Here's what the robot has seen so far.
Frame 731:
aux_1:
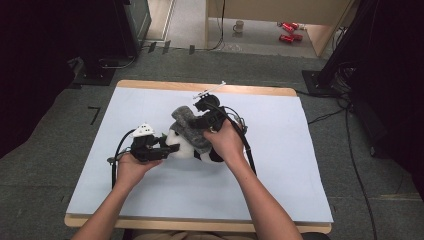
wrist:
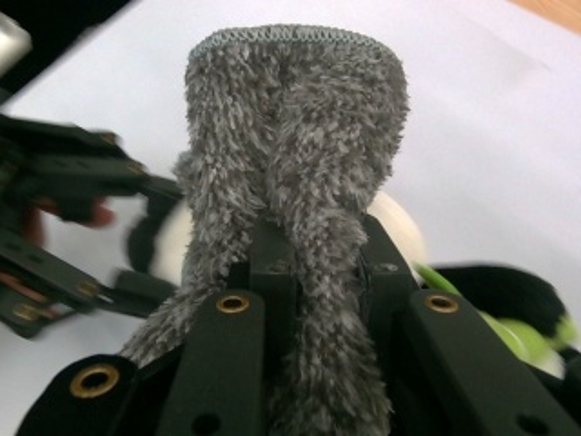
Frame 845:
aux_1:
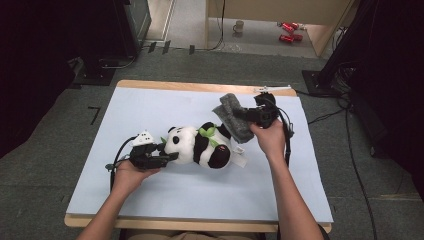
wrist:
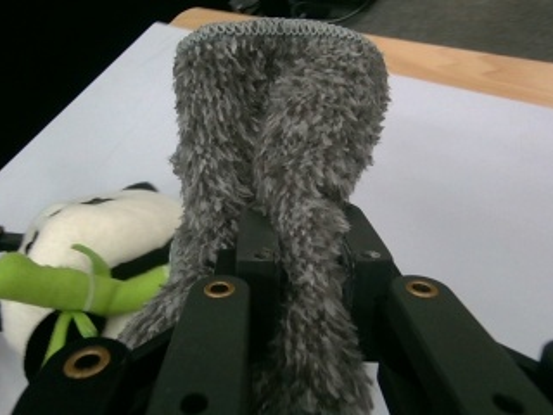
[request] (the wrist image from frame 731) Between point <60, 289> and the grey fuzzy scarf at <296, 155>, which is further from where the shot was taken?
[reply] Point <60, 289>
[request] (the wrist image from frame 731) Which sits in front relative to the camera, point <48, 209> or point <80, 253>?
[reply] Point <48, 209>
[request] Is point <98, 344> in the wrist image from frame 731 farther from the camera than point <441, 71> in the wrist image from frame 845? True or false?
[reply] False
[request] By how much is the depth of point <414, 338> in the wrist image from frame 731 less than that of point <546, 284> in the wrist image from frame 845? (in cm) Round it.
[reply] 15 cm
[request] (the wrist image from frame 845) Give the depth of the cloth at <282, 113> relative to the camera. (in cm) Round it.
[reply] 10 cm
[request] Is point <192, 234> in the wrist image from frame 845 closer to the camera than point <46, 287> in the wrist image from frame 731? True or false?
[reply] True
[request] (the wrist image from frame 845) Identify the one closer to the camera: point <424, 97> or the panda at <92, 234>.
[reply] The panda at <92, 234>
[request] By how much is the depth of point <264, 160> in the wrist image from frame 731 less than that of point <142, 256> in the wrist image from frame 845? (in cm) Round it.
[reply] 13 cm
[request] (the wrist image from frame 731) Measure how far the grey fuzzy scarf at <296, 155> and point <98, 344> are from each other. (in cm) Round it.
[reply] 24 cm
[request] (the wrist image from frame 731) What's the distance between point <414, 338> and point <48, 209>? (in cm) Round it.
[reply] 20 cm
